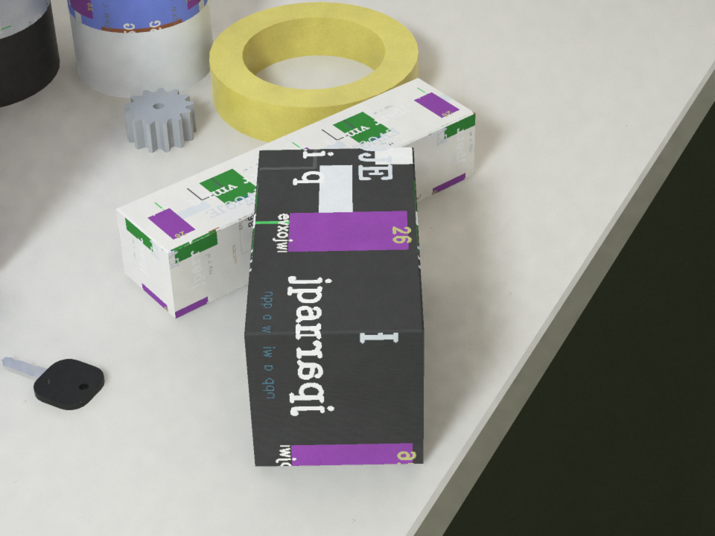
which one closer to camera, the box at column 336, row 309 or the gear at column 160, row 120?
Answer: the box
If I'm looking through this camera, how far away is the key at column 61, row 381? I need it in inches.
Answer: 26.6 in
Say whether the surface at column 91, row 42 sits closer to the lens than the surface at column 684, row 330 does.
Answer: yes
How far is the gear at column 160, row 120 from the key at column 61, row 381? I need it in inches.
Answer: 7.3 in
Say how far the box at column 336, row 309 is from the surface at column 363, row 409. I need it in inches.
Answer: 1.7 in
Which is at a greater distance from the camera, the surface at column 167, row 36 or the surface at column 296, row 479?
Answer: the surface at column 167, row 36
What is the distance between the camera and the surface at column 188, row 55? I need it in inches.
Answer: 33.8 in
